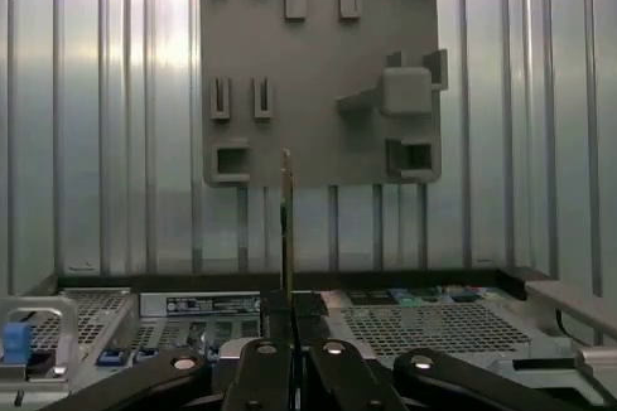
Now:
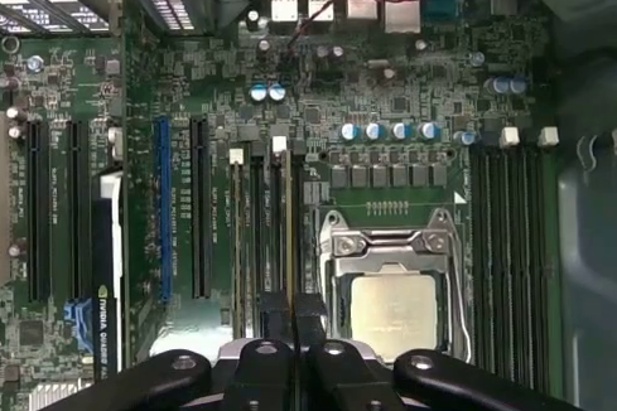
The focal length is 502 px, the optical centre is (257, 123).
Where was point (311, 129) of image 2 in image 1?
hidden
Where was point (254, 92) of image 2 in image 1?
hidden
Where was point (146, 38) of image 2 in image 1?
hidden
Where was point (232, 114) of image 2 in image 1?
hidden
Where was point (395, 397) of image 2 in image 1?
on the gripper
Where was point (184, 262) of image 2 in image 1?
out of view
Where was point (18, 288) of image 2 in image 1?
out of view
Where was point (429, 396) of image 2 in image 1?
on the gripper
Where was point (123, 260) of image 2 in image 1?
out of view
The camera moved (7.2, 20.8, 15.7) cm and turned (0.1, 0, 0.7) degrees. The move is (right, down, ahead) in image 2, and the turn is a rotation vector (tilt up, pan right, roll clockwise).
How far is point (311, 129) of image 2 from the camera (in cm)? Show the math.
Same point in image 1: hidden, so can't triangulate
Depth by eye ≈ 25.8 cm
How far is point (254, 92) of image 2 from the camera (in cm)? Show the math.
Same point in image 1: hidden, so can't triangulate
Depth by eye ≈ 25.0 cm
